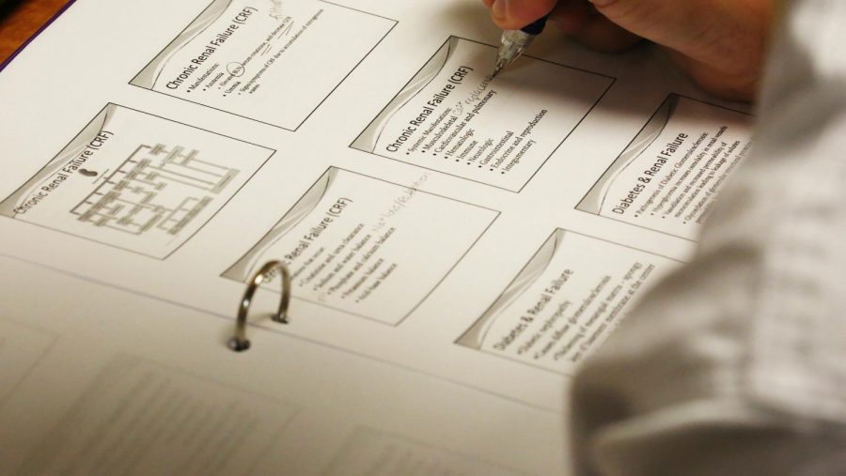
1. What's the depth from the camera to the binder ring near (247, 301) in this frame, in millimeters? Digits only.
445
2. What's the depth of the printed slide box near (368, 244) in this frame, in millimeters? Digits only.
476
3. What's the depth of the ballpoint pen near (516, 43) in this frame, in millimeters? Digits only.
541
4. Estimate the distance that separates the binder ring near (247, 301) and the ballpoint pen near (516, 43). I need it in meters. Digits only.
0.154
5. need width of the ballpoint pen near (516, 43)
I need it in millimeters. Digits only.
10
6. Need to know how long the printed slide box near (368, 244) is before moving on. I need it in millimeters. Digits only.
86
